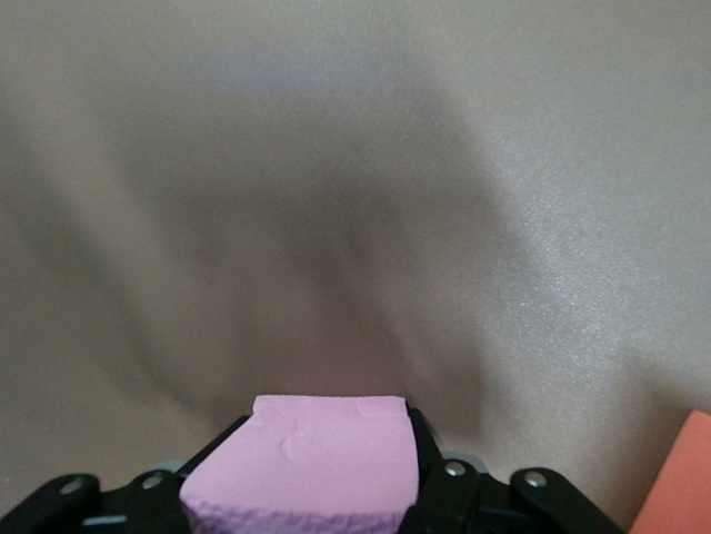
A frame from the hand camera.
Identify the one closer to the camera: the pink block located at <306, 457> or point <123, 371>.
Answer:
pink block located at <306, 457>
depth of point <437, 109>
Report lengths in millimetres. No need to be exact. Digits only.
Answer:
137
depth check: point <656, 166> beyond point <131, 118>? Answer yes or no.
Answer:
No
Determine the distance from the pink block located at <306, 457> to point <53, 215>. Report lengths in millimetres. No need to be exact. Digits only.
Answer:
136
How far into the scene is point <53, 215>, counting from the camera? Report lengths in millimetres. No need to be exact. Digits only.
Answer:
166
How far away from the viewer does point <57, 250> sit? Report lengths in millimetres. No need to be exact. Digits only.
Answer:
168
